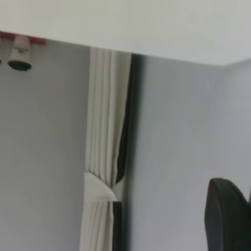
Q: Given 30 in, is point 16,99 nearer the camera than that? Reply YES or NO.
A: NO
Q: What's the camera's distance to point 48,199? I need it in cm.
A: About 136.2 cm
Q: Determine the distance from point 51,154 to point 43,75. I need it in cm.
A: About 34.4 cm
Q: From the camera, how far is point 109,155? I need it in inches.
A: About 46.5 in
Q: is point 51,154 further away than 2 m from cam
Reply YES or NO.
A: NO
